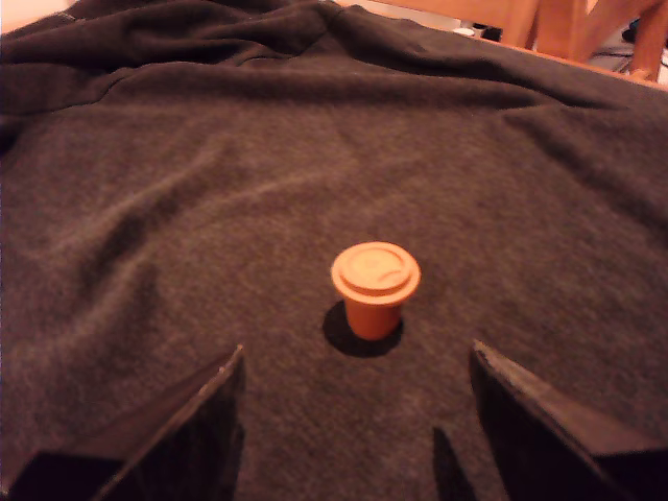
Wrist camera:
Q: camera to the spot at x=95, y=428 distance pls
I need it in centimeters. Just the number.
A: 16
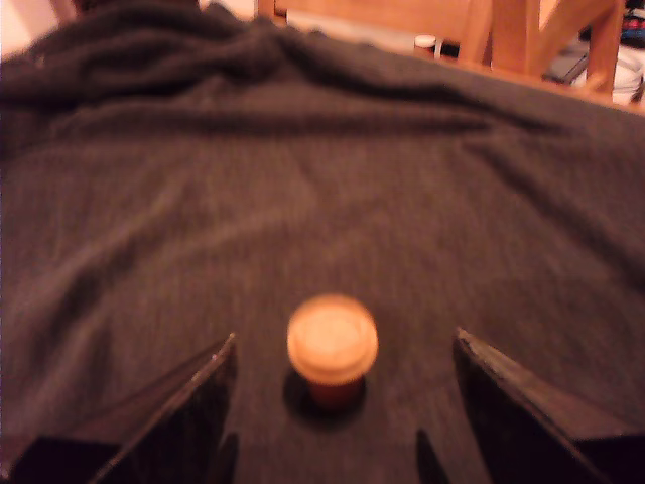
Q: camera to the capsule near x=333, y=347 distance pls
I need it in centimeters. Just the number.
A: 15
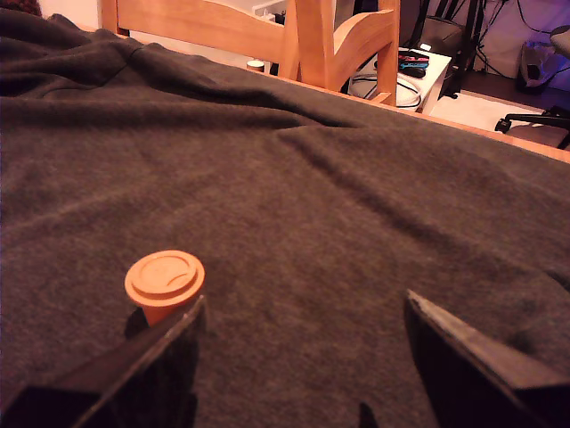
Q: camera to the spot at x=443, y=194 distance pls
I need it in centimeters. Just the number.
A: 27
